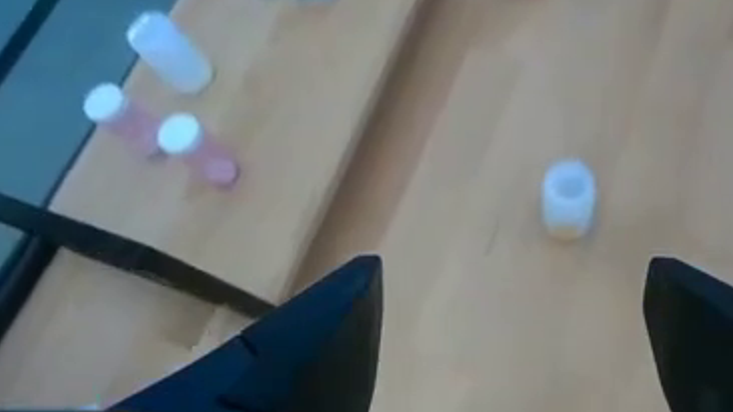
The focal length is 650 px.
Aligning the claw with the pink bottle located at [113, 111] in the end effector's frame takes 0.232 m to the left and 0.042 m down.
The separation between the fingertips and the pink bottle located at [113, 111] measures 0.390 m.
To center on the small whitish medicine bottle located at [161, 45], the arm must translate left.
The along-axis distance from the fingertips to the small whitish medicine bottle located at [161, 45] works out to 0.350 m.
